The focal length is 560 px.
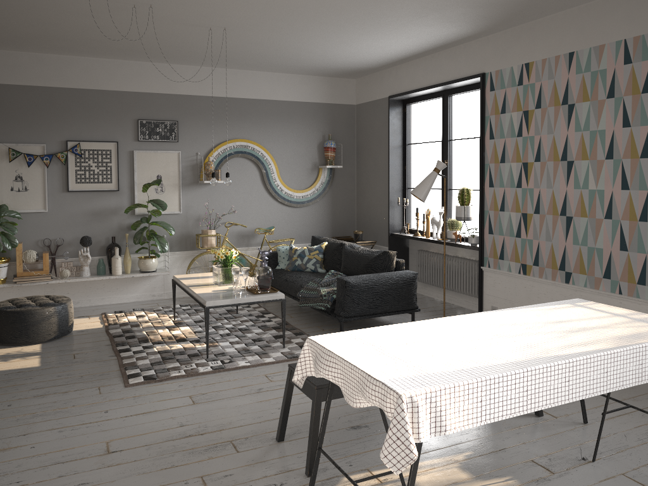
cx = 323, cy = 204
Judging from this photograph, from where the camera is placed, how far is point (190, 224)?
288 inches

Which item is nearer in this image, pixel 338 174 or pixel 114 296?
pixel 114 296

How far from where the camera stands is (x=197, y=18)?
200 inches

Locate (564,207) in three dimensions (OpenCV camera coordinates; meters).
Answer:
(2.13, 0.02, 4.98)

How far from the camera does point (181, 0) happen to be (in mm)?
4575

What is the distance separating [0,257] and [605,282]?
6.22 meters

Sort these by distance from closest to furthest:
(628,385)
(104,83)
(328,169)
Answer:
(628,385)
(104,83)
(328,169)

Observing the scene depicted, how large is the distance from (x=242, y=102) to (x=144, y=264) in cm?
249

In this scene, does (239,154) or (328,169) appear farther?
(328,169)

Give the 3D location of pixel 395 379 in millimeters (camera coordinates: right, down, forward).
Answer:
(269, 659, 2113)

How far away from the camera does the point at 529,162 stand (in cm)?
532

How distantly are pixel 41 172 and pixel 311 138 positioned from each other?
11.5 feet

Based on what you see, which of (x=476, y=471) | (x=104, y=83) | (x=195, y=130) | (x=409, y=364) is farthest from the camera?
(x=195, y=130)

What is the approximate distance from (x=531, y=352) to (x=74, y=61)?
618cm

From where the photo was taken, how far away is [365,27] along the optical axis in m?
5.44

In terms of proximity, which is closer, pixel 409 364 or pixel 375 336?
pixel 409 364

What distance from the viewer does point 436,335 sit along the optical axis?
269cm

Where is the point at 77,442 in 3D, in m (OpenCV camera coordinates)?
(-1.45, 1.39, 3.29)

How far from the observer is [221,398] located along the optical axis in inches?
154

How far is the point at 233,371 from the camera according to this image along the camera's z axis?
4.47 meters

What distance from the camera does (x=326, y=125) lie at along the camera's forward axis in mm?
8122

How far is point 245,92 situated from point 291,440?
17.2 ft

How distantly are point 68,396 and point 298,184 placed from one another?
455cm
